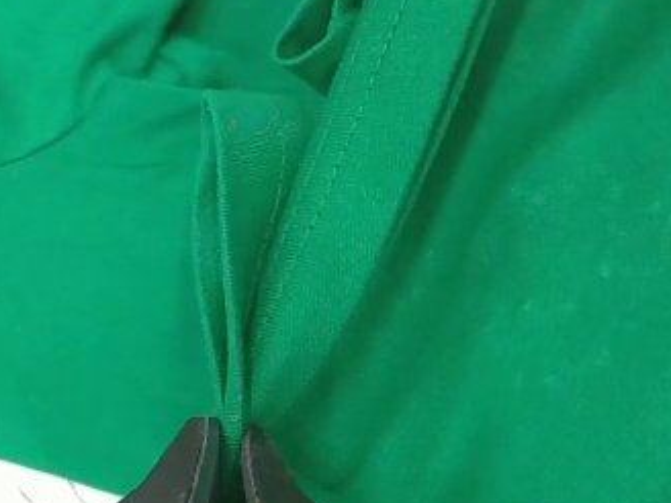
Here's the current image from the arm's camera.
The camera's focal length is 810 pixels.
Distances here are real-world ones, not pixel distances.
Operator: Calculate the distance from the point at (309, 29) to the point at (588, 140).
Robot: 6.7 centimetres or so.
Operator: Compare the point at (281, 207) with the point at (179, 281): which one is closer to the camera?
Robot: The point at (281, 207), it seems.
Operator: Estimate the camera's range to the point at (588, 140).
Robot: Looks like 19.2 centimetres.
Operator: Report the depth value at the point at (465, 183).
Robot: 18.5 centimetres, roughly.
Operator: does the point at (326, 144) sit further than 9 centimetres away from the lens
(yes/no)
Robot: Yes
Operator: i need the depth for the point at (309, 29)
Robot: Maybe 17.8 centimetres.
